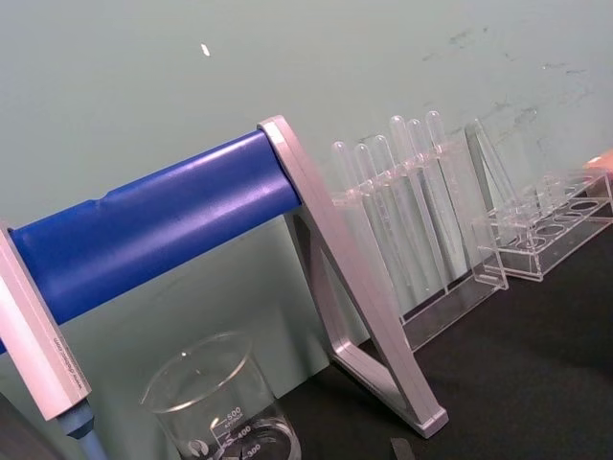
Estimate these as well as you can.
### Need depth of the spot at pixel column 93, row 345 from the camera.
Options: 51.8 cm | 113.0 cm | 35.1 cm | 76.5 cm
35.1 cm

